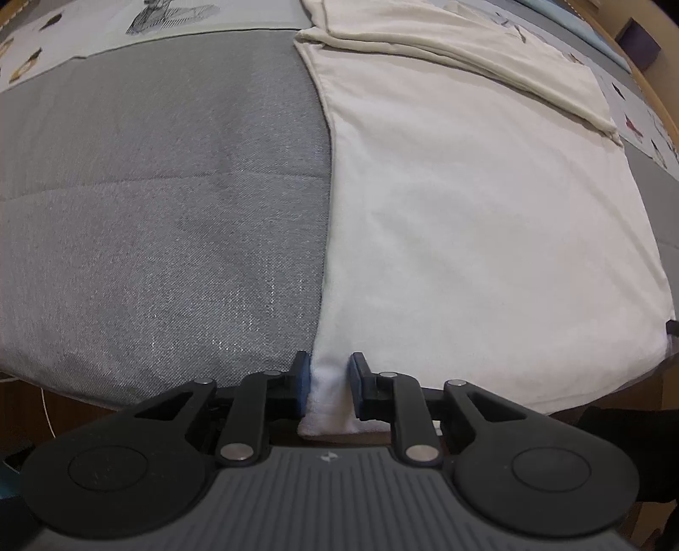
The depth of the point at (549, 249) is 8.5 inches.
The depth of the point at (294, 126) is 8.4 inches.
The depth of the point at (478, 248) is 8.0 inches.
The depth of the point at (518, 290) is 7.9 inches.
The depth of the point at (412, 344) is 7.1 inches.
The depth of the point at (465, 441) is 2.7 inches.
